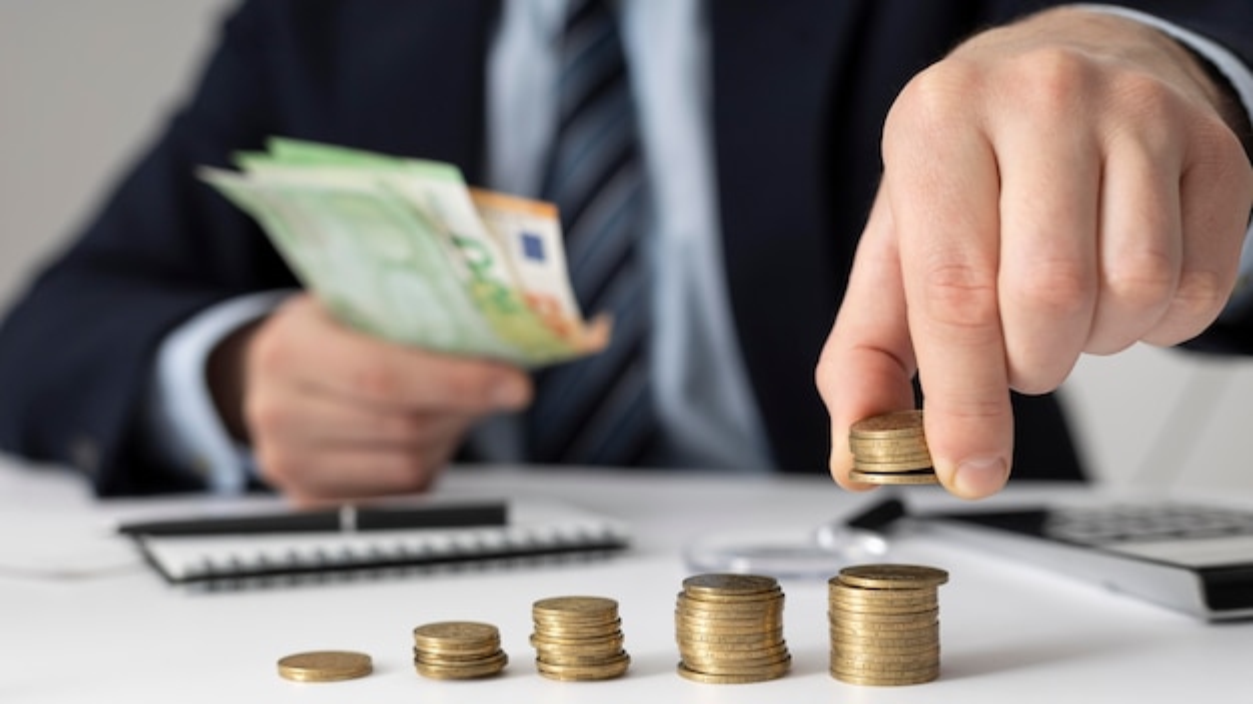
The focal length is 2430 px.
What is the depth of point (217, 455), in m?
1.057
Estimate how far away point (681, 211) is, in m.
1.108
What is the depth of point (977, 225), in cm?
60.2
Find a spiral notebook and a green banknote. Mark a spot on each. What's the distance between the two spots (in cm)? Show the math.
Spiral notebook: pixel (369, 543), depth ≈ 79.3 cm
Green banknote: pixel (413, 253), depth ≈ 84.9 cm
Gap across the image ≈ 9.7 cm
Depth gap = 84.9 − 79.3 = 5.6 cm
Straight-line distance = √(gap across the image² + depth gap²) = √(9.7² + 5.6²) = 11.2 cm
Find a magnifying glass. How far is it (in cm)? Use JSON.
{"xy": [799, 547], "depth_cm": 80.5}
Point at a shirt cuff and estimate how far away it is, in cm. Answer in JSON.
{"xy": [193, 397], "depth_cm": 104.1}
